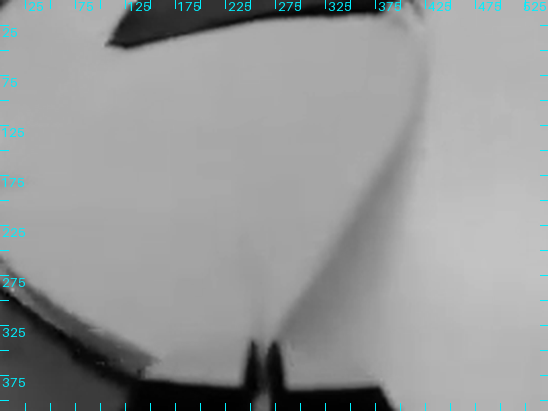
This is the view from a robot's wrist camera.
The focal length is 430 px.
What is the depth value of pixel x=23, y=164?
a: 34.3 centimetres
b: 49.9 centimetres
a
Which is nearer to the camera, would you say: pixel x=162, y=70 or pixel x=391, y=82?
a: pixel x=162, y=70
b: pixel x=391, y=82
b
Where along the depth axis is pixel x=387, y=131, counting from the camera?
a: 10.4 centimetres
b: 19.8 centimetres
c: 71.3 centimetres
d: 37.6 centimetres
b
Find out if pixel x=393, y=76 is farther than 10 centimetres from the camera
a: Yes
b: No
a
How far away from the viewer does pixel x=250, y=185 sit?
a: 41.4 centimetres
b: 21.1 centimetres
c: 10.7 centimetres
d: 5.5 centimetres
b
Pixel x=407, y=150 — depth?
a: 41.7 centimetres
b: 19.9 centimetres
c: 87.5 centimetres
b
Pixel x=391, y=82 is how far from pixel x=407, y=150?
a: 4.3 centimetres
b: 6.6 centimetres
a
